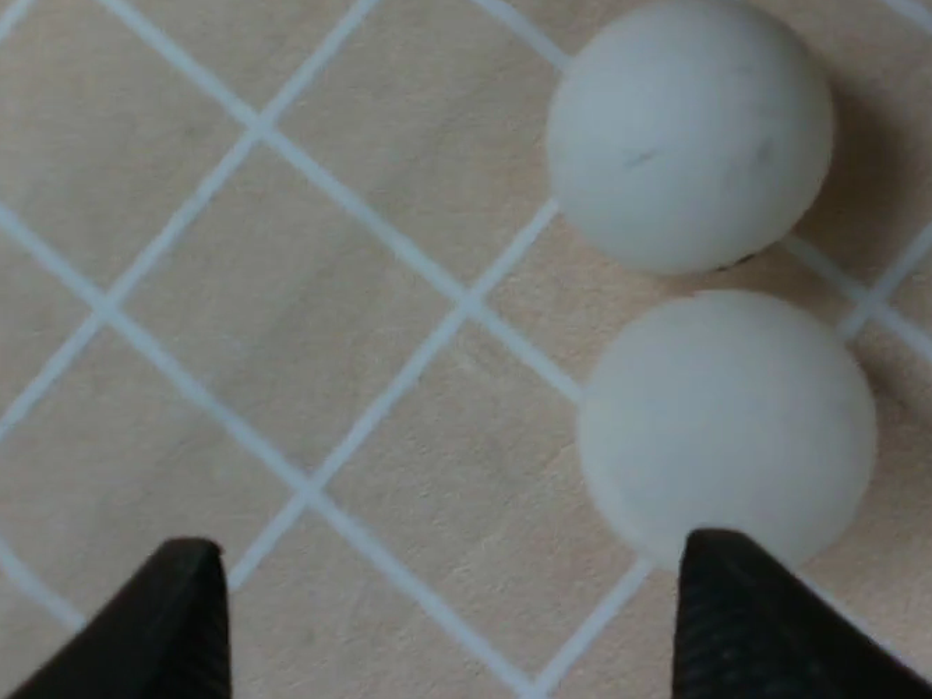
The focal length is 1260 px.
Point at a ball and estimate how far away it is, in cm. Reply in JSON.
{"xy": [689, 138], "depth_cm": 16.6}
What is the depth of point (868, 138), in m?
0.199
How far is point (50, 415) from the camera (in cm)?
21.1
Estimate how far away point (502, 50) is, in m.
0.209
